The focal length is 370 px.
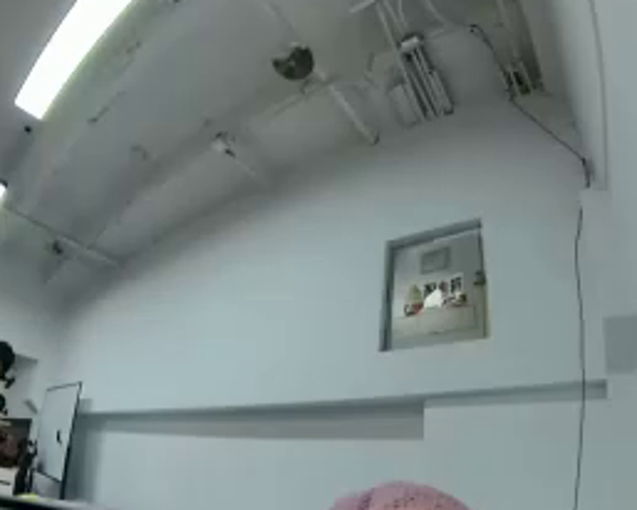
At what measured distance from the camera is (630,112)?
29.13 inches

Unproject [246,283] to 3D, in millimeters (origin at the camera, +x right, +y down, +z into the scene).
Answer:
(-455, 170, 2394)

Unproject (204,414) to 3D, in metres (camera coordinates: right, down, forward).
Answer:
(-0.771, 1.000, 2.262)

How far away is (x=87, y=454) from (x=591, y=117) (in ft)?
14.93

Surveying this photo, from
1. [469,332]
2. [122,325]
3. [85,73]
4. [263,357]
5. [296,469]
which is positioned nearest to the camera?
[469,332]

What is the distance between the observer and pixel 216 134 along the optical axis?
8.308ft

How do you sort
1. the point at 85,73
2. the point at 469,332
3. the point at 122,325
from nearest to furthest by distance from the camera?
1. the point at 469,332
2. the point at 85,73
3. the point at 122,325

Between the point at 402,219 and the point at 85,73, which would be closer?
the point at 402,219

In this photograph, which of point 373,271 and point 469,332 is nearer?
point 469,332

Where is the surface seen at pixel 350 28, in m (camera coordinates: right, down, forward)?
(0.135, -1.167, 1.895)

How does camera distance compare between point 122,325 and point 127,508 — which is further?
point 122,325

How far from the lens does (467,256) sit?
1.55m

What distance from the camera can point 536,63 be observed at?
173.2 cm

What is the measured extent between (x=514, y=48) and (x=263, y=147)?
5.296 feet

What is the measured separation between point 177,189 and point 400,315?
223.4cm

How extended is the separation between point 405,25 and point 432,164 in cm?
70.7

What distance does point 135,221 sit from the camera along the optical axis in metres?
3.46

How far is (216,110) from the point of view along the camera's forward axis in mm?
2574

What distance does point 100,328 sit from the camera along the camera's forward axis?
3816mm

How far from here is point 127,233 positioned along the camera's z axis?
11.904 feet

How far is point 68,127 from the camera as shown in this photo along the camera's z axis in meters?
2.75

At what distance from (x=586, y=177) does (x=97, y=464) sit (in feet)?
13.79

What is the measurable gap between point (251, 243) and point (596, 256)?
2034 mm
